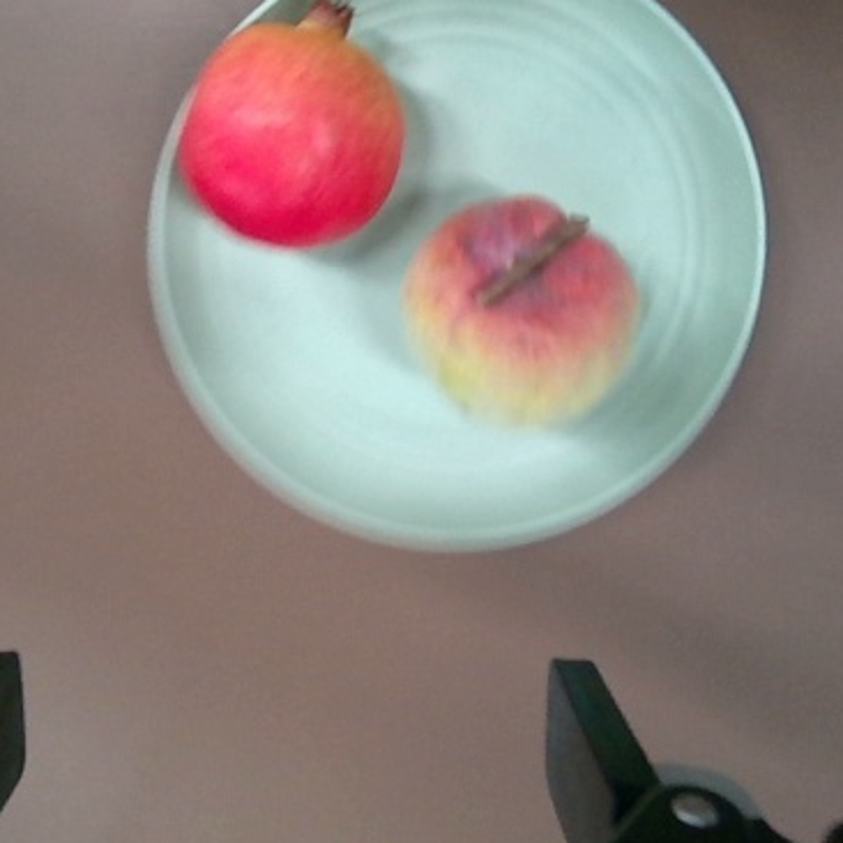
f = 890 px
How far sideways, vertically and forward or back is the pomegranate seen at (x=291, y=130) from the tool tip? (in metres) 0.01 metres to the left, 0.12 metres up and 0.14 metres forward.
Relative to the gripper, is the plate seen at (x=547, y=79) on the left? No.
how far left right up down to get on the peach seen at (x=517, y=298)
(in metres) 0.07 metres to the right and 0.06 metres up.
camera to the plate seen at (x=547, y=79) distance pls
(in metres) 0.33 metres.
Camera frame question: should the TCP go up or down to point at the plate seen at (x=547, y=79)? Up.
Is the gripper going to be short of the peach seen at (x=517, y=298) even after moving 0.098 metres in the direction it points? Yes.
